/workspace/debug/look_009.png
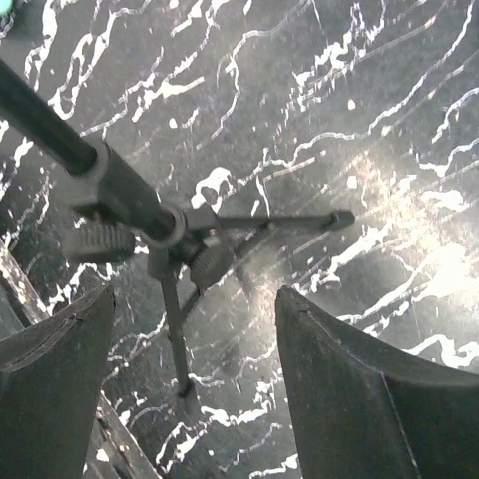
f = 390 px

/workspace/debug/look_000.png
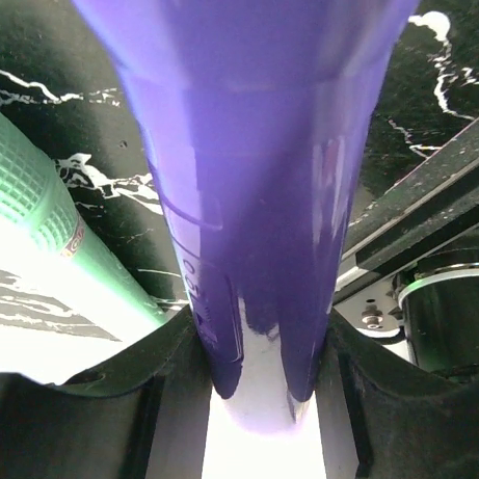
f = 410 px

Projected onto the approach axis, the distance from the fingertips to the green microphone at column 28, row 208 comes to 1.4 centimetres.
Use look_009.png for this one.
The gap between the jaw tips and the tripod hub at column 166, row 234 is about 3.3 centimetres.
